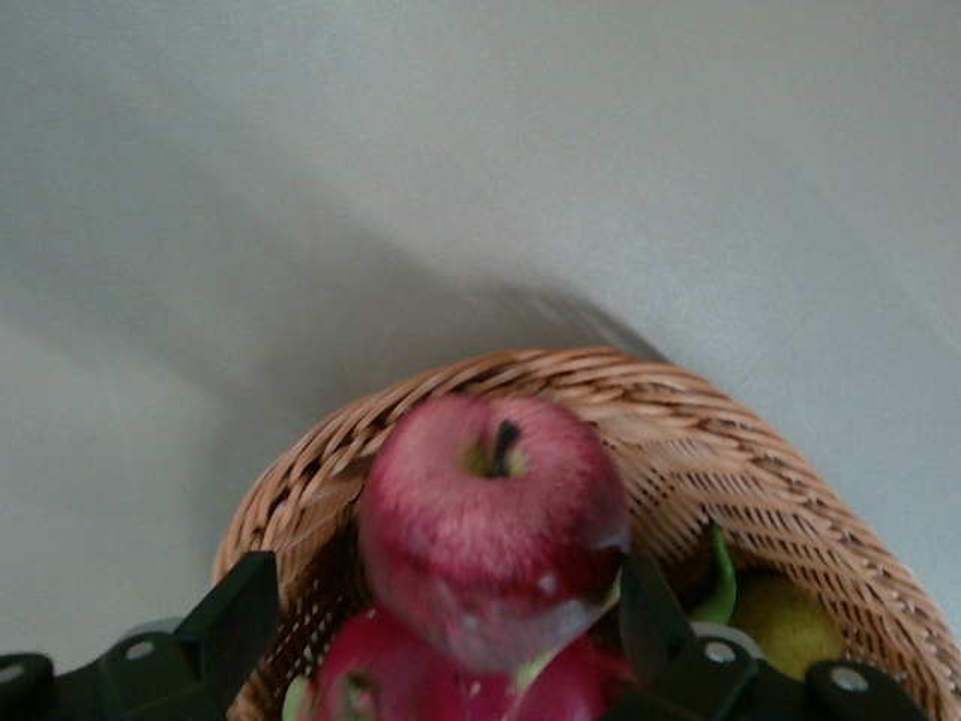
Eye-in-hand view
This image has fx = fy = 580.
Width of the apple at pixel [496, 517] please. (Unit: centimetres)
7.0 centimetres.
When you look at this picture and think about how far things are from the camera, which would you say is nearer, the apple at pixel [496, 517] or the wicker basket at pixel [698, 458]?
The apple.
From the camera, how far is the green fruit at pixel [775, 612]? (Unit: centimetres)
25.0 centimetres.
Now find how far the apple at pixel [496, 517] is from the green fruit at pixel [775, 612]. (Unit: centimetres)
18.2 centimetres.
